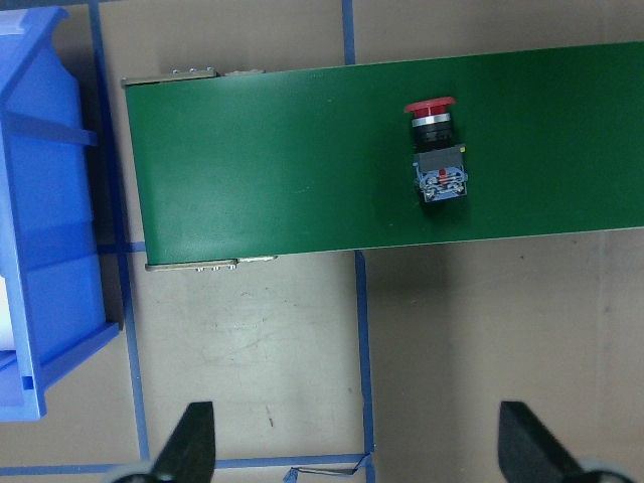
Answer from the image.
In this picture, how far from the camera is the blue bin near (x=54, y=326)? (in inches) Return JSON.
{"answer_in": 15.1}
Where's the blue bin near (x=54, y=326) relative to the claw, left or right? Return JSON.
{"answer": "left"}
